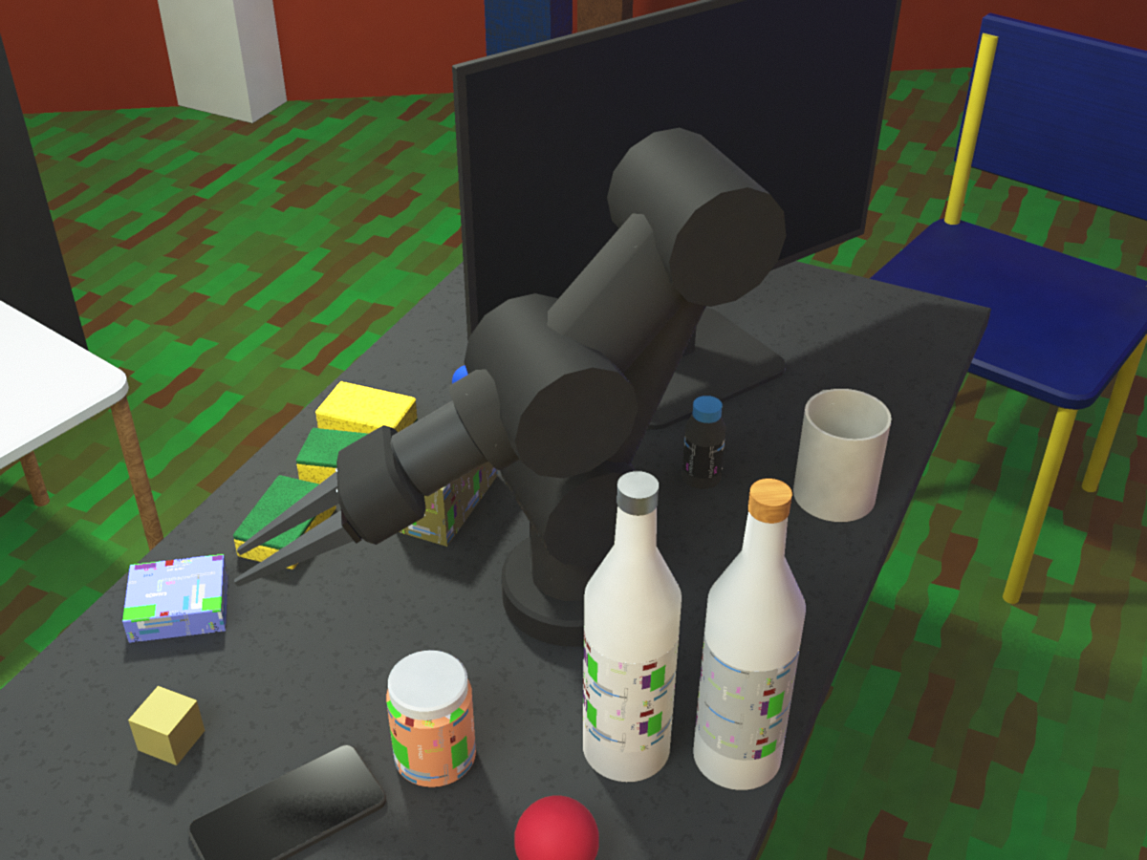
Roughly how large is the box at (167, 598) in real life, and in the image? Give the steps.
Real size ≈ 9.4 cm
Endpoints: (125, 604), (227, 592)
Size in pixels = √((227 − 125)² + (604 − 592)²) = 103 px
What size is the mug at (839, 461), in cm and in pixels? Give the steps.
Real size ≈ 13.7 cm
Endpoints: (830, 519), (852, 390)
Size in pixels = √((852 − 830)² + (519 − 390)²) = 131 px
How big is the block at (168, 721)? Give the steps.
Real size ≈ 6.1 cm
Endpoints: (144, 752), (189, 697)
Size in pixels = √((189 − 144)² + (752 − 697)²) = 71 px
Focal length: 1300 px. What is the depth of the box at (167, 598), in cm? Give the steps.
Distance from the camera = focal length × real size ÷ size in pixels = 1300 × 9.4 ÷ 103 = 118.6 cm
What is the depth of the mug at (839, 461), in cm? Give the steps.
Distance from the camera = focal length × real size ÷ size in pixels = 1300 × 13.7 ÷ 131 = 136.0 cm
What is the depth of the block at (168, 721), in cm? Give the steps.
Distance from the camera = focal length × real size ÷ size in pixels = 1300 × 6.1 ÷ 71 = 111.7 cm
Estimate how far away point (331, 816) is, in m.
1.07
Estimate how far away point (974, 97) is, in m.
2.28
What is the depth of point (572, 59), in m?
1.24
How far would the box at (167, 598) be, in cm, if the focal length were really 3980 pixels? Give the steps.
Distance from the camera = focal length × real size ÷ size in pixels = 3980 × 9.4 ÷ 103 = 363.2 cm
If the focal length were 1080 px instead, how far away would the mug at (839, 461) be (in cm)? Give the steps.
Distance from the camera = focal length × real size ÷ size in pixels = 1080 × 13.7 ÷ 131 = 112.9 cm
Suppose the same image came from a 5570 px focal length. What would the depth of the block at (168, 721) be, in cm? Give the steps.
Distance from the camera = focal length × real size ÷ size in pixels = 5570 × 6.1 ÷ 71 = 478.5 cm
